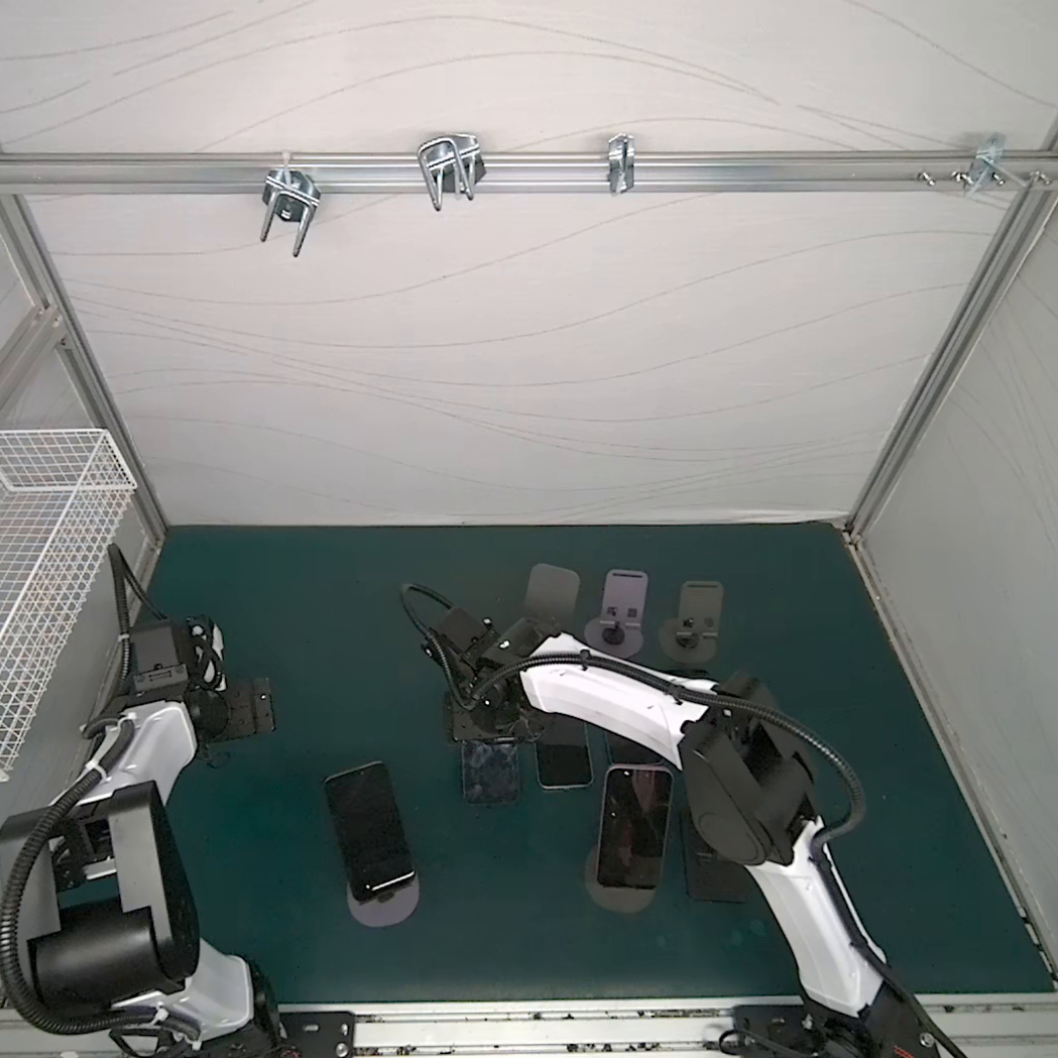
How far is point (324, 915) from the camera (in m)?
0.844
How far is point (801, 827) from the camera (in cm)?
60.1
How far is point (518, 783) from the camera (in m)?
0.932
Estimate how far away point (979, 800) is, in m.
0.990
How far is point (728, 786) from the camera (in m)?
0.546
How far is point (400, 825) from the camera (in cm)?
80.0
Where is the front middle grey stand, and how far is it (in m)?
(613, 898), 0.855 m
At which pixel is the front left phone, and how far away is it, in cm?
(376, 849), 78.8 cm
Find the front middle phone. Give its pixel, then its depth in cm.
(633, 854), 79.6 cm
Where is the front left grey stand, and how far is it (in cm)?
(400, 904), 84.9 cm
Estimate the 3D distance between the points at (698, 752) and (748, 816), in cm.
6.6
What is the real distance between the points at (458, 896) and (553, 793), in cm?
17.6
